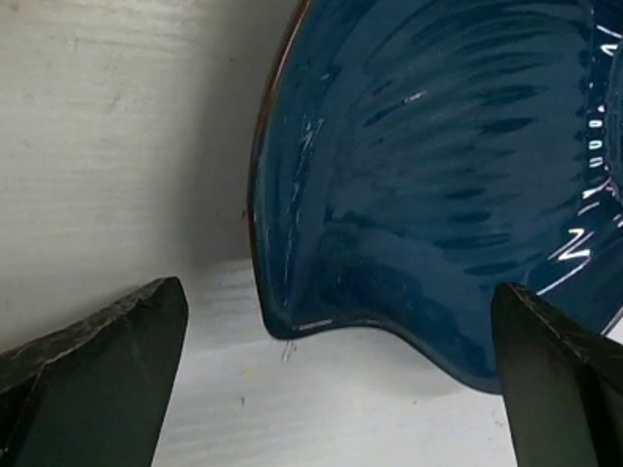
Along the direction of approach, how far does the dish at 496,109 lie ahead of the tips? Use metres.
0.062 m
You're trying to reach the dish at 496,109. Move left or right?
Right
